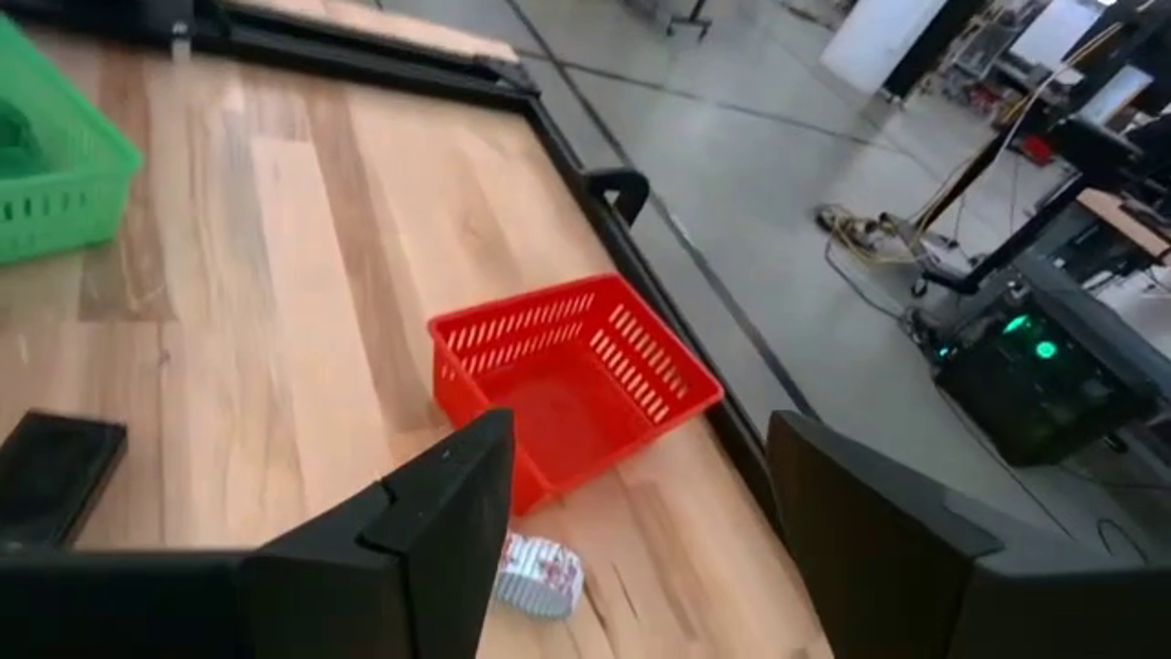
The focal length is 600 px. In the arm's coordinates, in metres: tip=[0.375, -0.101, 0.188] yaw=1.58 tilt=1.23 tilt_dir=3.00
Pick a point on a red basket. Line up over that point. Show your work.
Red basket: pixel (571, 383)
Going straight down, the gripper lands: below the picture
Gap right in the picture ~ 0.064 m
Gap up in the picture ~ 0.205 m
Picture right, in the arm's axes = (cos(yaw), sin(yaw)) = (cos(1.58), sin(1.58)) = (-0.009, 1.000)
Picture up, in the arm's axes = (-sin(yaw), cos(yaw)) = (-1.000, -0.009)
Move = gap right * picture right + gap up * picture up = 0.064 * (-0.009, 1.000) + 0.205 * (-1.000, -0.009) = (-0.206, 0.062) m
Target = tip + move = (0.375, -0.101) + (-0.206, 0.062) = (0.169, -0.039) m
Length of the move = sqrt((-0.206)**2 + 0.062**2) = 0.215 m
Lined up to begin with (within 0.02 m)? 0.215 >= 0.02, so no
